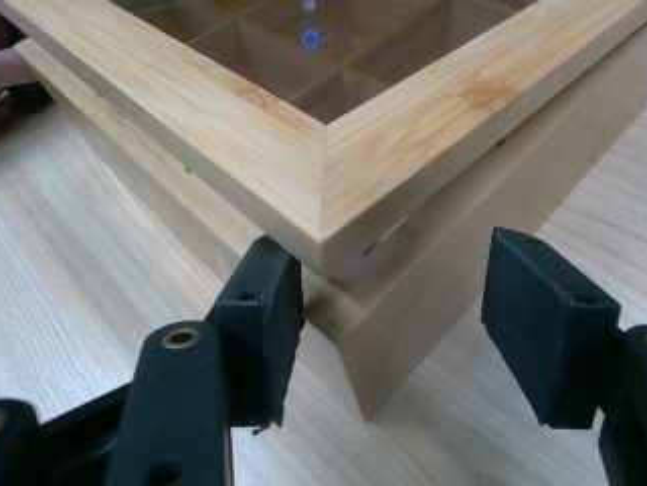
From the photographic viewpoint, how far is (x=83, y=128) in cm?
23.0

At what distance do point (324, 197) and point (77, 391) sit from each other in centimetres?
16.6

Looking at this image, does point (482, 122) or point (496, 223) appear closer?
point (482, 122)

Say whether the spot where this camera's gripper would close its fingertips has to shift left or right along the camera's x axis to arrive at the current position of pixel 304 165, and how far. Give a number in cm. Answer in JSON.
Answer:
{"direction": "left", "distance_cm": 2.0}

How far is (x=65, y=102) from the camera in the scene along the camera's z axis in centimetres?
20.7

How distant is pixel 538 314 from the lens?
7.6 cm

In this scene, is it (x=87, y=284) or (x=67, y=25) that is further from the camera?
(x=87, y=284)

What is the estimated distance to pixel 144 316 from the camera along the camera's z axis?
0.206 metres

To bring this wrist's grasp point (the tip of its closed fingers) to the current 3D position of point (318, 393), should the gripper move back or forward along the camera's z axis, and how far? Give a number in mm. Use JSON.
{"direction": "forward", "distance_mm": 58}

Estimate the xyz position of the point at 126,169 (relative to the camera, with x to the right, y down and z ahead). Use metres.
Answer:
(-0.088, -0.033, 0.203)

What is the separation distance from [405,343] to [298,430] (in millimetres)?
60

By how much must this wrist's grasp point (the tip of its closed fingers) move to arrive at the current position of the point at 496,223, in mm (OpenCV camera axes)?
(39, -13, 26)

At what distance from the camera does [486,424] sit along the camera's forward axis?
0.505 feet

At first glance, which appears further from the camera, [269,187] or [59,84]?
[59,84]

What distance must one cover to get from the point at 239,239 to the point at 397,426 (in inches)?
3.76

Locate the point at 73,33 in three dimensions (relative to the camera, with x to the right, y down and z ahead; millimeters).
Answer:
(-82, -69, 150)

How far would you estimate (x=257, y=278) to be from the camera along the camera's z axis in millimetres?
77

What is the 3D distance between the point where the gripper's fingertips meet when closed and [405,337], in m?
0.028

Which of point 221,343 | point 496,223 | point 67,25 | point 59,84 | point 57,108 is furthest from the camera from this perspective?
point 57,108

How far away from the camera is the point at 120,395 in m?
0.068

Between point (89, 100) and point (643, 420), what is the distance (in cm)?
20.7

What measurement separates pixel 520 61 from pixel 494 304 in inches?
2.26

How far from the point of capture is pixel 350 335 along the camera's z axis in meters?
0.089

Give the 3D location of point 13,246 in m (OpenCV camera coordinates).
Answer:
(-0.167, 0.002, 0.246)

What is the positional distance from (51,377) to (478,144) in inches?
7.82

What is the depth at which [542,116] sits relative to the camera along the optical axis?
12.9cm

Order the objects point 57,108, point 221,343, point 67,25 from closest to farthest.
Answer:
point 221,343 < point 67,25 < point 57,108
